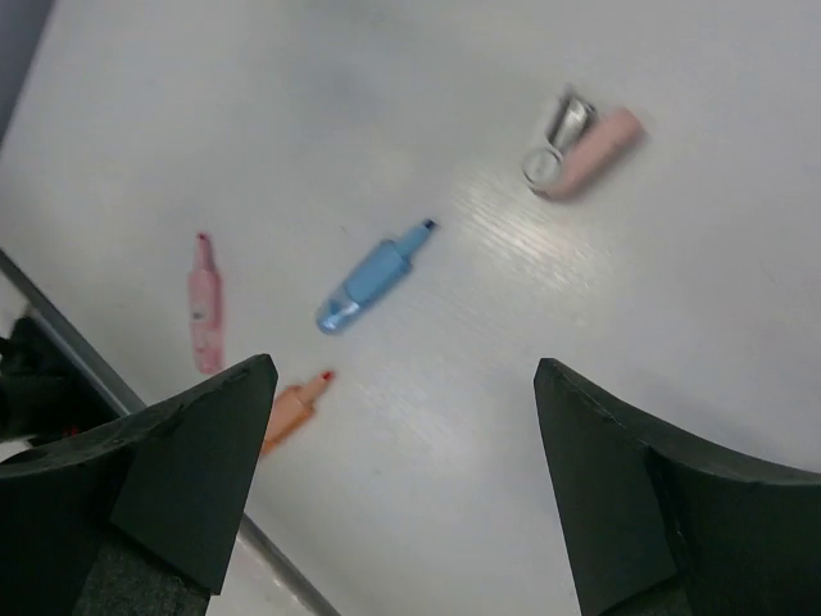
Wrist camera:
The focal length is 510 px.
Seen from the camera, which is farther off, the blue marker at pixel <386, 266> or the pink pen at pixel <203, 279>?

the pink pen

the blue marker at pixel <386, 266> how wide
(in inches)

1.1 in

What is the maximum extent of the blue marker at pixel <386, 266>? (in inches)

4.4 in

